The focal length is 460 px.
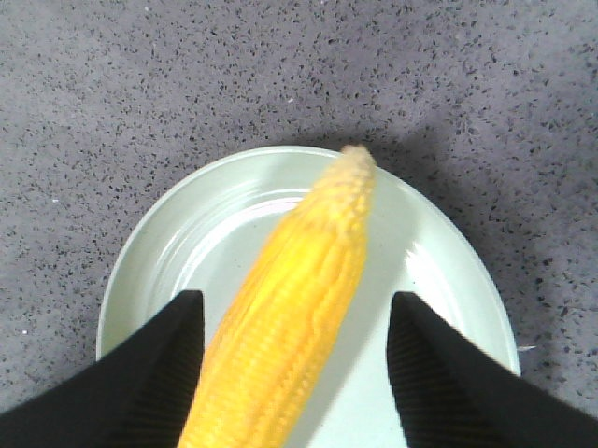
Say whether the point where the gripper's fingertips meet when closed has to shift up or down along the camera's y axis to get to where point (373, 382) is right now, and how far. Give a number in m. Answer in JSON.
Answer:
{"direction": "down", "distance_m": 0.041}

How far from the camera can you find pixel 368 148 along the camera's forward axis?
0.216m

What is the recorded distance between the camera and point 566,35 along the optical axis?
195 millimetres

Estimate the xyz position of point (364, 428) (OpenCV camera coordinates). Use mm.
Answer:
(26, 90, 195)

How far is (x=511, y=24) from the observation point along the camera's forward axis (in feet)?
0.661

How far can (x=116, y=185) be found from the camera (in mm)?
259

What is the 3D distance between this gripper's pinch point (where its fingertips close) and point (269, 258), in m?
0.061

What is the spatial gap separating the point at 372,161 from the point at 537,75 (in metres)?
0.086

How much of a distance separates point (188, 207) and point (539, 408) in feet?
0.616

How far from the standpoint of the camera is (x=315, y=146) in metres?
0.225

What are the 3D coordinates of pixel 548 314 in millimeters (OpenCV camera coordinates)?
(101, 42, 193)

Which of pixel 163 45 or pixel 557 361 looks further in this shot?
pixel 163 45

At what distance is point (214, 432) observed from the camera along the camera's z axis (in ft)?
0.556

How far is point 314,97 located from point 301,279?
100 millimetres

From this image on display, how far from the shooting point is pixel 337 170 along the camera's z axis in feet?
0.614

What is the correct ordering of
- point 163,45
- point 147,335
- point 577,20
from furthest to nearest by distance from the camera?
1. point 163,45
2. point 577,20
3. point 147,335

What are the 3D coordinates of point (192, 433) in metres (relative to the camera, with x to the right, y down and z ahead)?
(-0.041, 0.082, 0.174)

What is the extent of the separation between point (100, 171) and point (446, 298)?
195 millimetres

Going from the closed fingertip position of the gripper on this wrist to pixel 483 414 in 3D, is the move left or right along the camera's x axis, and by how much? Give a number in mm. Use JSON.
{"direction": "right", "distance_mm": 26}

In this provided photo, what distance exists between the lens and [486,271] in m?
0.179

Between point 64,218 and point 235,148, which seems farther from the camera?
point 64,218

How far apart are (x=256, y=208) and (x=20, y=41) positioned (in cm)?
19.6

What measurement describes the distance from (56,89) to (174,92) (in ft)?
0.257

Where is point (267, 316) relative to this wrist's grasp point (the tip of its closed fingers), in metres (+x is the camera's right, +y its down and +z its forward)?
(-0.012, 0.009, 0.050)

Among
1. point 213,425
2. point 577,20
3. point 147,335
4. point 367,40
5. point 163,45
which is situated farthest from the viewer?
point 163,45

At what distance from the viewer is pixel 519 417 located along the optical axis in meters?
0.067

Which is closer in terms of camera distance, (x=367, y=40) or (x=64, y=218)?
(x=367, y=40)
